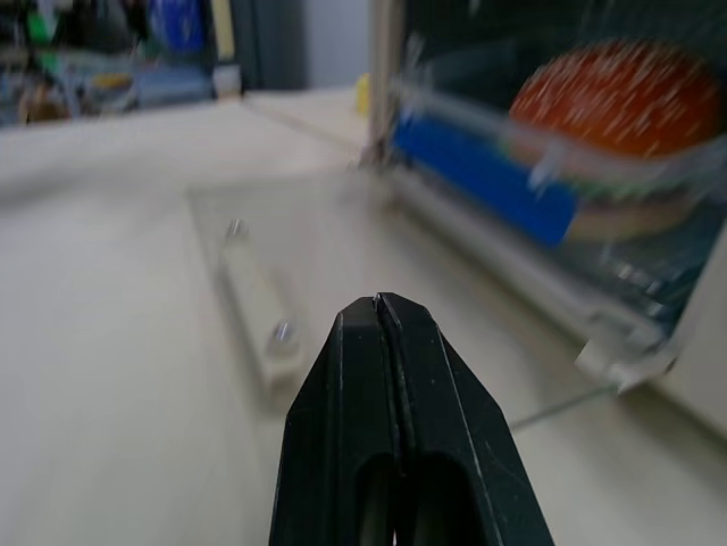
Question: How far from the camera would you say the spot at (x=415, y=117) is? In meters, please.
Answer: around 0.265 meters

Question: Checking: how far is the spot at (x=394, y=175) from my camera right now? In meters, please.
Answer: around 0.317 meters

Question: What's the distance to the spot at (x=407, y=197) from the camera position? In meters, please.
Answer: around 0.303 meters

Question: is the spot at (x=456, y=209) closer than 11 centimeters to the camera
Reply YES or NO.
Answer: NO

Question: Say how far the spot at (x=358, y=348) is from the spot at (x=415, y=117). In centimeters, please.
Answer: around 22.2 centimeters

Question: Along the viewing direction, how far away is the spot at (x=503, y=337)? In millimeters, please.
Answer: around 222 millimeters

